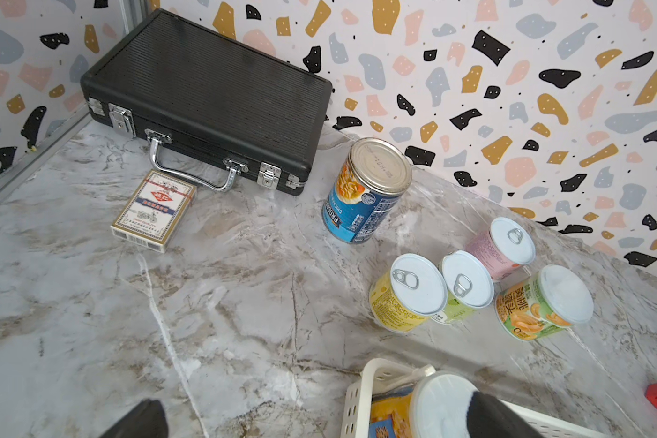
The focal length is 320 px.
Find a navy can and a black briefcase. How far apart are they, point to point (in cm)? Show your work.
Navy can: at (377, 173), depth: about 37.8 cm
Black briefcase: at (190, 91), depth: about 41.9 cm
Gap in the image plane: about 26.5 cm
Depth gap = 41.9 - 37.8 = 4.1 cm
Total distance = sqrt(gap in the image plane^2 + depth gap^2) = sqrt(26.5^2 + 4.1^2) = 26.8 cm
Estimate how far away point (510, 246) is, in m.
0.459
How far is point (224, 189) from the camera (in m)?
0.420
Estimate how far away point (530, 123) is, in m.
0.511
